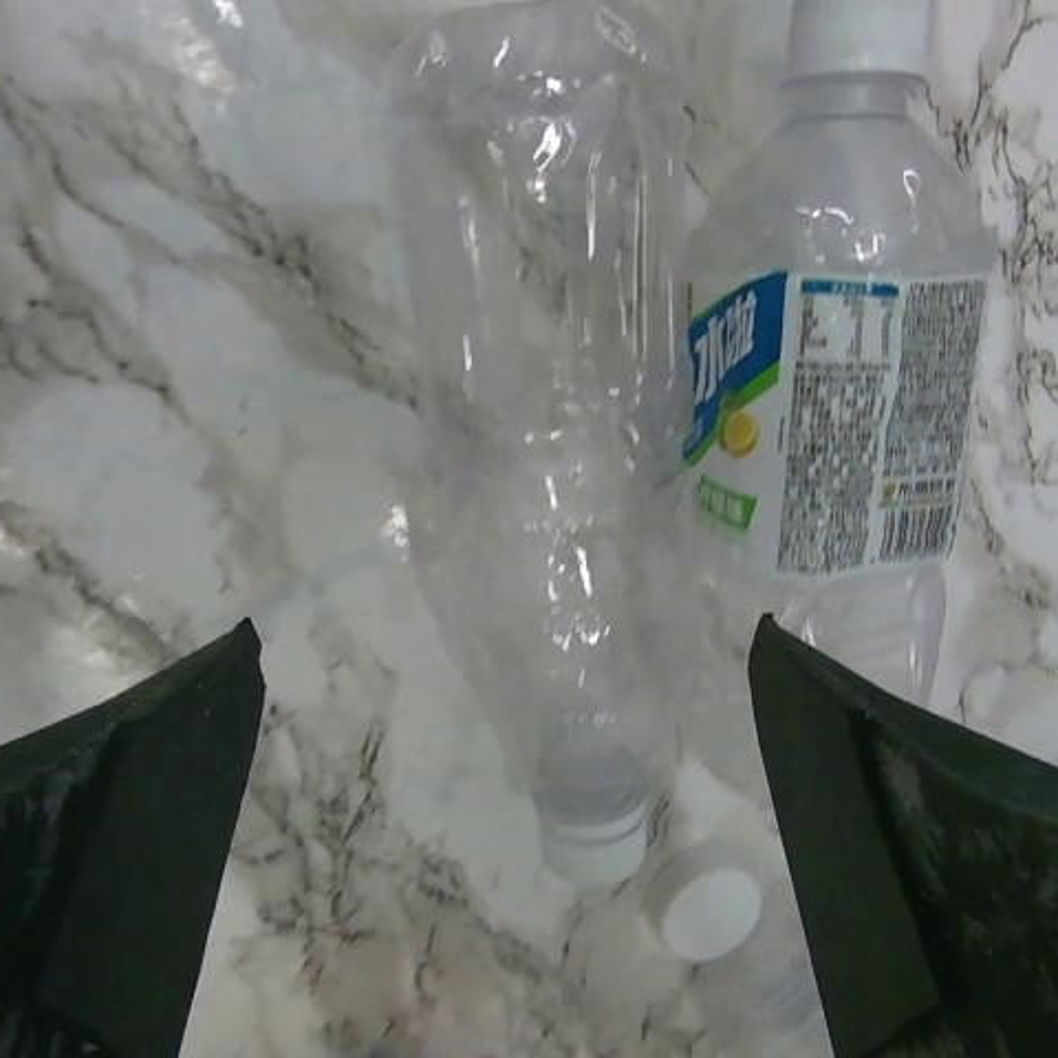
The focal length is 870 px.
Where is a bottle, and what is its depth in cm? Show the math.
Position in the image: (838, 265)
Opposite edges: (693, 322), (975, 358)
Size in pixels = sqrt((975 - 693)**2 + (358 - 322)**2) = 284 px
Physical size ~ 6.6 cm
Distance = focal length * physical size / size in pixels = 870 * 6.6 / 284 = 20.2 cm
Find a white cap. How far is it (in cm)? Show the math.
Position in the image: (834, 34)
Opposite edges: (790, 39), (926, 39)
Size in pixels = 926 - 790 = 136 px
Physical size ~ 3.0 cm
Distance = focal length * physical size / size in pixels = 870 * 3.0 / 136 = 19.2 cm
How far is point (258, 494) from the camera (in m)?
0.23
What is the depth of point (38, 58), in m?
0.18
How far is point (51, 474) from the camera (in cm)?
20.9
